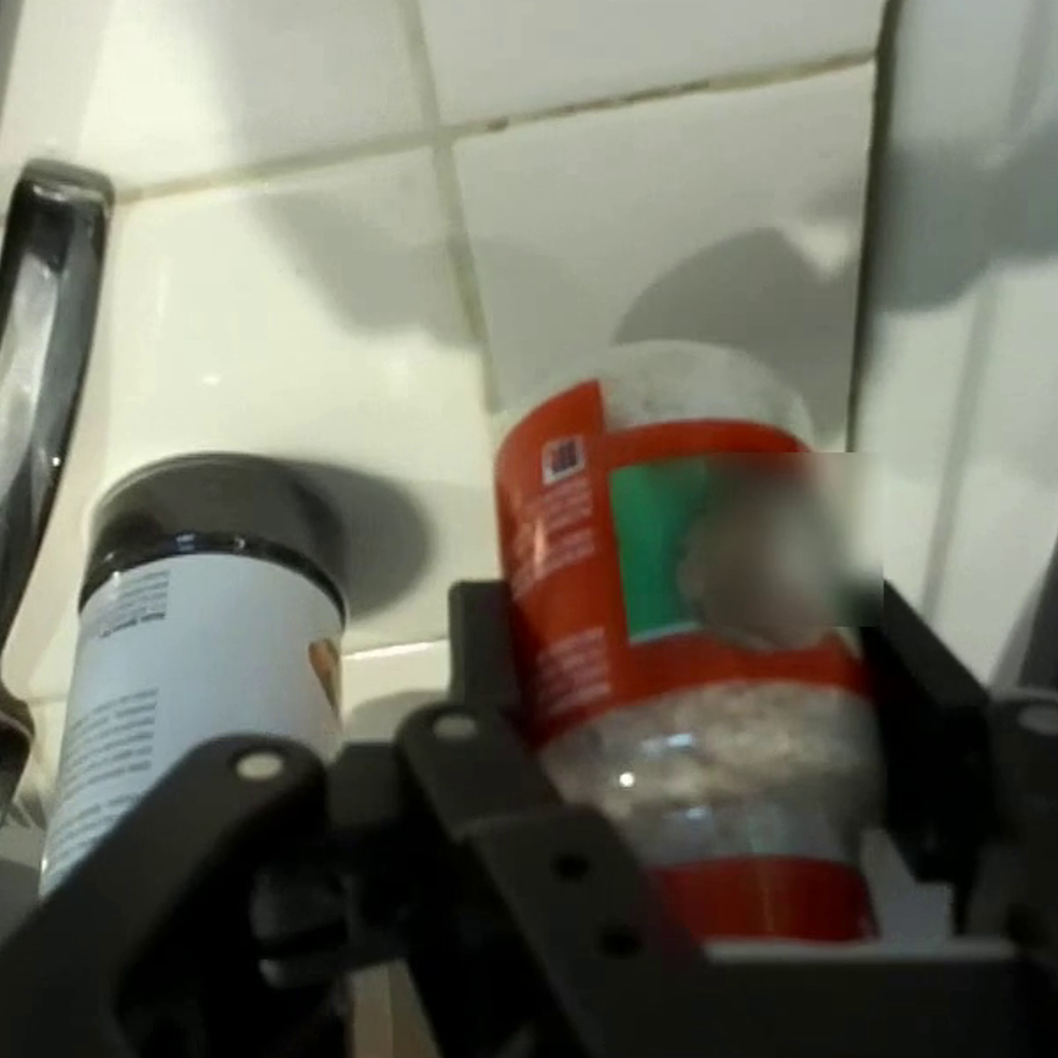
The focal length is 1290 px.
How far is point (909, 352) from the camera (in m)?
0.216
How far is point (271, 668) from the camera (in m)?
0.198
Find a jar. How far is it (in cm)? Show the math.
Location: (213, 562)
Edge pixels: (75, 664), (336, 702)
Span in the image = √((336 - 75)² + (702 - 664)²) = 264 px
Actual span ≈ 4.1 cm
Distance from the camera = focal length × actual span / span in the image = 1290 × 4.1 / 264 = 20.0 cm
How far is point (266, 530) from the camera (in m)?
0.213
